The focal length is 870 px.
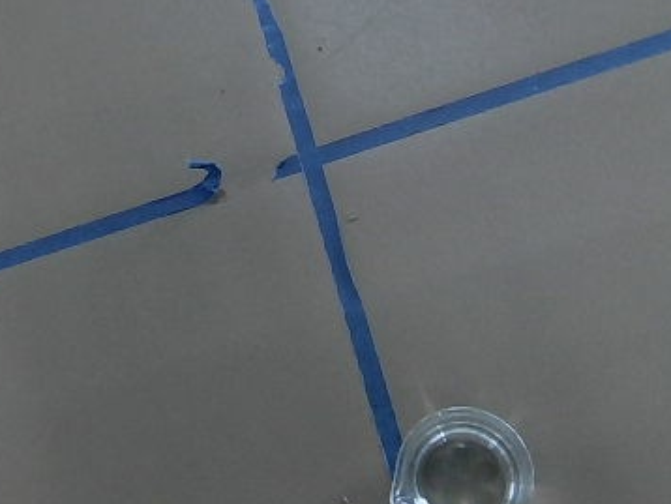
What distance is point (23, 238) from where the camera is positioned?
0.44 m

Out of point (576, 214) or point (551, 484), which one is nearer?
point (551, 484)

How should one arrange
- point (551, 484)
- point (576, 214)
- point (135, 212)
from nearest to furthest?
point (551, 484) → point (576, 214) → point (135, 212)

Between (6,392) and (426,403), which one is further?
(6,392)

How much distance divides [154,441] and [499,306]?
172mm

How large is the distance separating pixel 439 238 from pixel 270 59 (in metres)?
0.13

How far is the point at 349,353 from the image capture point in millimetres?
402

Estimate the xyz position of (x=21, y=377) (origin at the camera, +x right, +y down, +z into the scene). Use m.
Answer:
(-0.156, 0.062, 0.420)

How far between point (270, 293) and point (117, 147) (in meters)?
0.12

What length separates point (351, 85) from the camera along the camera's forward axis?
0.44m

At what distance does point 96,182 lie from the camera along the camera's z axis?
446 millimetres

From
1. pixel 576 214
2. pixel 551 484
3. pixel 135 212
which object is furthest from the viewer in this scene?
pixel 135 212

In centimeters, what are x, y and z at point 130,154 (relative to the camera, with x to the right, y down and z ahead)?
(-10.7, -5.1, 44.7)

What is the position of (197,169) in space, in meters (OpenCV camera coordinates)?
(-0.070, -0.042, 0.434)

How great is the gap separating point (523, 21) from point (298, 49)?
0.11m

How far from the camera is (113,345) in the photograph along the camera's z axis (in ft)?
1.37

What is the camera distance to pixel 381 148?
430 millimetres

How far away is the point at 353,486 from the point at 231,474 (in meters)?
0.06

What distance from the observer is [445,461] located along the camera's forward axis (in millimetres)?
371

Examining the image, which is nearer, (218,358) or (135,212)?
(218,358)

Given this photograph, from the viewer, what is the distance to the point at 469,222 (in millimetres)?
413

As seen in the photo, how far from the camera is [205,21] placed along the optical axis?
1.523ft

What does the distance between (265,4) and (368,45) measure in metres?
0.06
